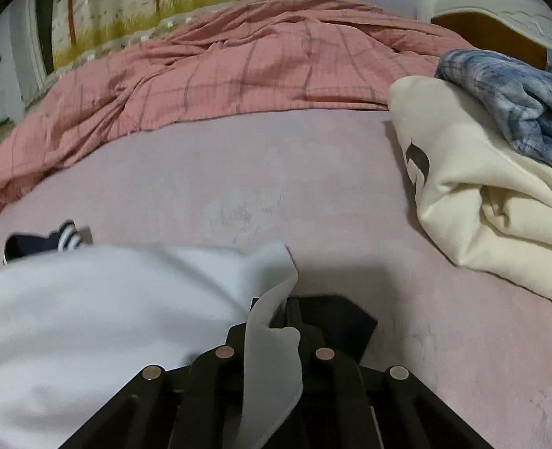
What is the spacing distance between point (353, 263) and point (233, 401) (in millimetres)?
115

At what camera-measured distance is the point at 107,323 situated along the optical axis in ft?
0.40

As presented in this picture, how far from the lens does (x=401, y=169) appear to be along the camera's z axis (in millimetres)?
224

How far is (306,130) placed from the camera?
11.89 inches

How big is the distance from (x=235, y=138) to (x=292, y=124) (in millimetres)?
83

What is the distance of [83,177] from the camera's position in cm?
32.0

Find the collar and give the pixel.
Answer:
(47, 243)

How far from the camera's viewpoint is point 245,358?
7.3 cm

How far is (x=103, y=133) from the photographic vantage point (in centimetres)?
40.6

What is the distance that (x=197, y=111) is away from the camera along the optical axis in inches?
14.82

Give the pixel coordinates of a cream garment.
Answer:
[485, 200]

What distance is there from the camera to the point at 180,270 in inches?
5.85

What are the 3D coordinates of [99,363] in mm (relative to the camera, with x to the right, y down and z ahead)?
(-113, 85, 102)

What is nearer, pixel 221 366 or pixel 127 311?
pixel 221 366

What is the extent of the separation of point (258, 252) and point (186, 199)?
107 millimetres

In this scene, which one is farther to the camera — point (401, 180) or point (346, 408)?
point (401, 180)

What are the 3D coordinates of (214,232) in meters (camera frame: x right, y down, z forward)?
(-0.048, 0.006, 0.185)

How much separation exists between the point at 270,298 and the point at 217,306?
3.8 centimetres

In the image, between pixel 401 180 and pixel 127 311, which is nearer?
pixel 127 311
